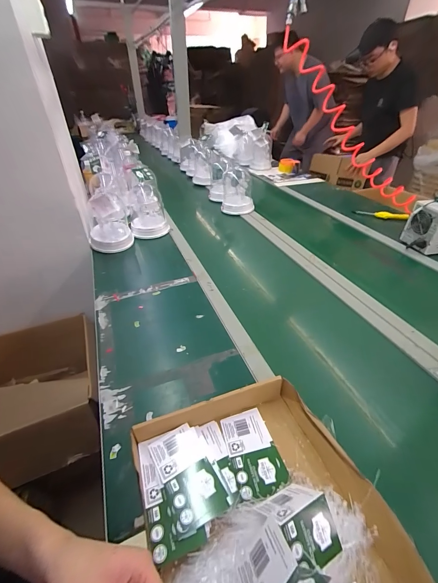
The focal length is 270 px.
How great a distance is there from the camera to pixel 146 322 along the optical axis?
0.704 m

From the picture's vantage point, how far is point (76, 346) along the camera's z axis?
1.195m

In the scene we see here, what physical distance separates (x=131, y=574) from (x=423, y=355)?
0.641 m

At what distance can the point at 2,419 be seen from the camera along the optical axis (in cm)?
93.4

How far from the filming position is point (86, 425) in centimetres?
75.3

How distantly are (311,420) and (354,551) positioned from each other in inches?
6.41

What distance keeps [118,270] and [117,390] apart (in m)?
0.474

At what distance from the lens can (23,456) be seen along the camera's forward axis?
68.4cm

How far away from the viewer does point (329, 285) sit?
33.18 inches

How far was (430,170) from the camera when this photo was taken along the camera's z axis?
60.78 inches

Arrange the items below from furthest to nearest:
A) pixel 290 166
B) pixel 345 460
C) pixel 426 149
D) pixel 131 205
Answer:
pixel 290 166, pixel 426 149, pixel 131 205, pixel 345 460

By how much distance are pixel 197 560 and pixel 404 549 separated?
24.4cm

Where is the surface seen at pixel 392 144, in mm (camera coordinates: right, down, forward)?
(1109, -941, 1762)

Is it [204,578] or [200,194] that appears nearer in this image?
[204,578]

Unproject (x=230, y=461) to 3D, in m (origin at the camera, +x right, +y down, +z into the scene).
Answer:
(0.018, 0.267, 0.432)

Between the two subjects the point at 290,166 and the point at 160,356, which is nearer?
the point at 160,356

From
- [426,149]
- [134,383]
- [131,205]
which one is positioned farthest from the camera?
[426,149]

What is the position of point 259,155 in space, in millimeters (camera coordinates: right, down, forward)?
(292, -981, 1976)

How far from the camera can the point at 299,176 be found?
6.126 feet

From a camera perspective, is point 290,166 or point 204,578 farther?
point 290,166

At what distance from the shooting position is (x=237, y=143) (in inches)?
82.20

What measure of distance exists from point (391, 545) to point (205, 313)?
1.735 feet

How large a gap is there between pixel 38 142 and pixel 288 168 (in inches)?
60.95
